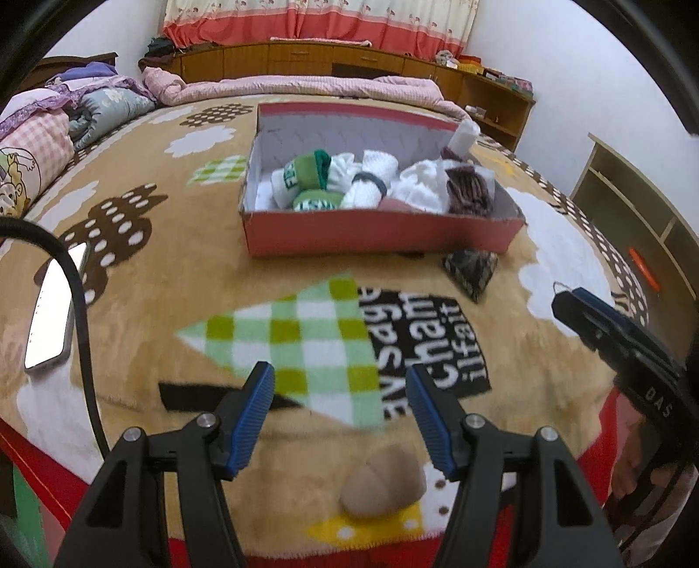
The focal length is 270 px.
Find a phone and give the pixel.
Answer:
[53,323]

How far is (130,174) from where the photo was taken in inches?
13.61

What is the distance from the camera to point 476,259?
0.209m

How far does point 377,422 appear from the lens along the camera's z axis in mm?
157

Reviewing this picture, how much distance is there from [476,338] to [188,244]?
266 mm

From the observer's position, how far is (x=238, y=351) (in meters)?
0.166

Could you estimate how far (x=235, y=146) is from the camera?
1.333 feet

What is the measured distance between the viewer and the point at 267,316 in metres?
0.185

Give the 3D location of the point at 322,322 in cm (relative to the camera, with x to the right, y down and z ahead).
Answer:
(-1.1, 1.7, 18.8)

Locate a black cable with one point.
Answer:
(83, 315)

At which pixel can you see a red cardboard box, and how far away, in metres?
(376,236), 0.214 metres

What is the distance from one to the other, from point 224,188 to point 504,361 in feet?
1.134

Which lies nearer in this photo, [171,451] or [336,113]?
[171,451]

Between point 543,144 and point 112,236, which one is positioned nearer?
point 112,236

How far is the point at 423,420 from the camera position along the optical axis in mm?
91

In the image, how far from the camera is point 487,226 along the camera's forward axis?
0.219 meters

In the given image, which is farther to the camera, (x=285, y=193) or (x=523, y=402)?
(x=285, y=193)

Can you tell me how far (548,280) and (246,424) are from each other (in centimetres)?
34.3

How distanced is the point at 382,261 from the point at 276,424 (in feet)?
0.522

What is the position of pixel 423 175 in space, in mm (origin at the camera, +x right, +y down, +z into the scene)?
(97, -140, 271)
